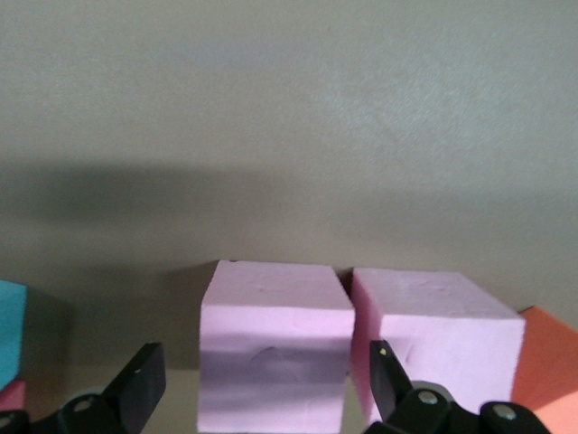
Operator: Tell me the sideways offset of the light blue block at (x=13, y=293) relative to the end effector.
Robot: Maybe 138 mm to the left.
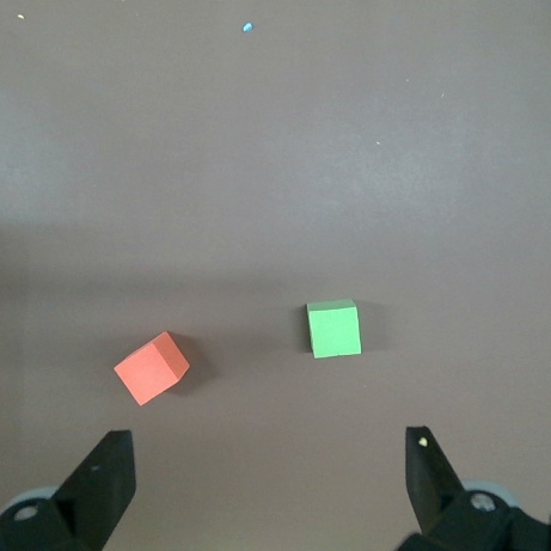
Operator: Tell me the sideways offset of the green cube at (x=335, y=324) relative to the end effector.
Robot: Maybe 55 mm to the right.
